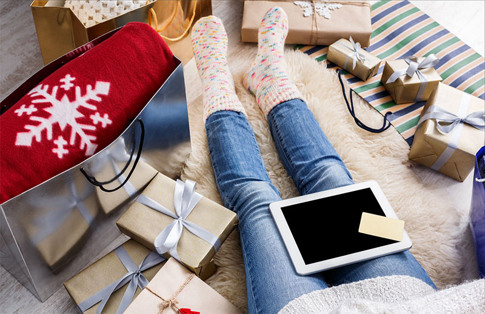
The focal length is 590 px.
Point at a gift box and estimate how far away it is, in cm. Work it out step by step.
Pixel: (178, 222)
Edge pixels: (131, 206), (224, 239)
Span in pixels = √((224 - 131)² + (239 - 206)²) = 99 px
Actual span ≈ 20.8 cm
Depth = focal length × actual span / span in pixels = 590 × 20.8 / 99 = 124.0 cm
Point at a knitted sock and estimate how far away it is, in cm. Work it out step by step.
Pixel: (270, 63)
Edge pixels: (267, 114), (273, 8)
Span in pixels = √((273 - 267)² + (114 - 8)²) = 106 px
Actual span ≈ 28.7 cm
Depth = focal length × actual span / span in pixels = 590 × 28.7 / 106 = 159.7 cm
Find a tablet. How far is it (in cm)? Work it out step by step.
Pixel: (334, 227)
Edge pixels: (279, 231), (404, 230)
Span in pixels = √((404 - 279)² + (231 - 230)²) = 125 px
Actual span ≈ 25.9 cm
Depth = focal length × actual span / span in pixels = 590 × 25.9 / 125 = 122.2 cm
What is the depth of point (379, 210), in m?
1.250
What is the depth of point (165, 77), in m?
1.255
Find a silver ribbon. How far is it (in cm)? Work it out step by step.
Pixel: (179, 219)
Edge pixels: (177, 180), (179, 260)
Span in pixels = √((179 - 177)² + (260 - 180)²) = 80 px
Actual span ≈ 16.9 cm
Depth = focal length × actual span / span in pixels = 590 × 16.9 / 80 = 124.6 cm
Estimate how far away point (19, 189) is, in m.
1.054
